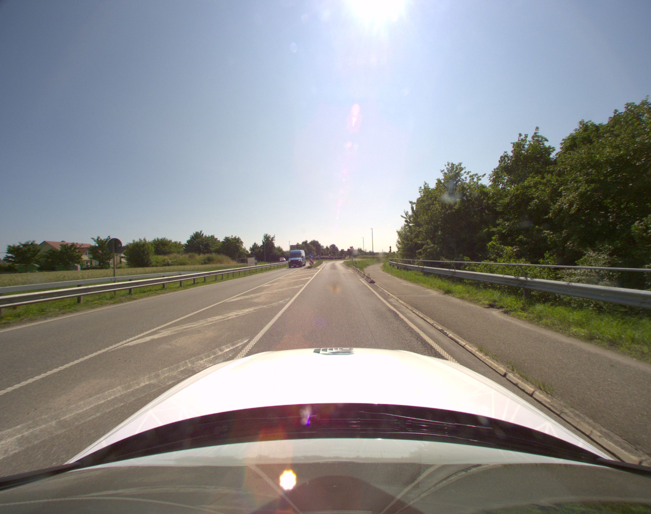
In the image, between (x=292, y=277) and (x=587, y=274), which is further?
(x=292, y=277)

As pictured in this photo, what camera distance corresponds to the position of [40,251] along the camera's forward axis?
194 ft

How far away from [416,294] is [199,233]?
245ft

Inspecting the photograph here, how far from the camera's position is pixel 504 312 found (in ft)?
19.7

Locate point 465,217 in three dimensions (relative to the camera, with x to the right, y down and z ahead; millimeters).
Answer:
(8877, -2482, 15930)

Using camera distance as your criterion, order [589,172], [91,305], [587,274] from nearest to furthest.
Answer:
[587,274] < [589,172] < [91,305]

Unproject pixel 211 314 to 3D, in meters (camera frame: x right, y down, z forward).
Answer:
(-3.15, 1.56, 6.49)

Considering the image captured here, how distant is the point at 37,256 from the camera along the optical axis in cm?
5936

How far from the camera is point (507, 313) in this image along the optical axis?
5.94 meters

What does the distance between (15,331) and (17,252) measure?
8390cm

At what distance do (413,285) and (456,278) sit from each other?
6.33ft

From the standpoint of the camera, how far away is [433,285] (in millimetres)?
11087

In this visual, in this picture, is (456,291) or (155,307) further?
(456,291)

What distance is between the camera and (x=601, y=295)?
15.9 ft

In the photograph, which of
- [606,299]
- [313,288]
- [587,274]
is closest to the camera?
[606,299]

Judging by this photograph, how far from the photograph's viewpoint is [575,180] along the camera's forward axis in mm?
7233

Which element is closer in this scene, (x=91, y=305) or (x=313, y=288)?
(x=91, y=305)

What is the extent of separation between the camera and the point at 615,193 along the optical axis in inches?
258

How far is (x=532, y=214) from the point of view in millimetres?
9041

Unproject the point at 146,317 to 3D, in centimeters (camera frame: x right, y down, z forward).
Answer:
(-478, 159, 634)

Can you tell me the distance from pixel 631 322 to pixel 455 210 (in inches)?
428

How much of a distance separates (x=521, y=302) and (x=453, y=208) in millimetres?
8998

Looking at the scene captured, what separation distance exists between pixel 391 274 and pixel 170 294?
45.8 feet
